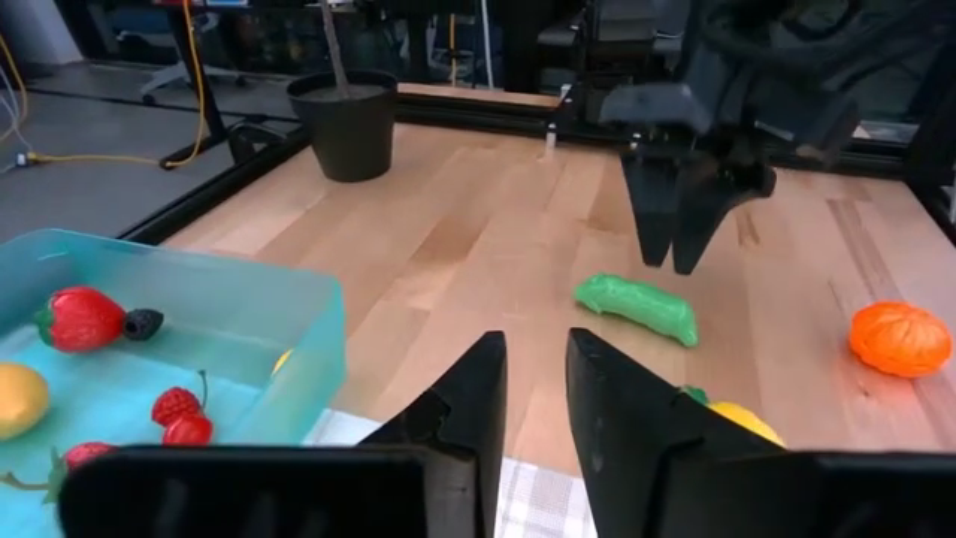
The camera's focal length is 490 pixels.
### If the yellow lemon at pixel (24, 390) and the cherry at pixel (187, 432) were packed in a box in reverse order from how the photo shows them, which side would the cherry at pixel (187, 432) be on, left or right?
Left

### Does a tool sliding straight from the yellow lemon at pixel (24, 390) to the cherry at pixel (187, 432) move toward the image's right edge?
Yes

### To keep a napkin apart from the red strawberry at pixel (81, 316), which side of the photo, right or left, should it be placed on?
Right

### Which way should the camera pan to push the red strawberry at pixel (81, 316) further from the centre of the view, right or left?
Right

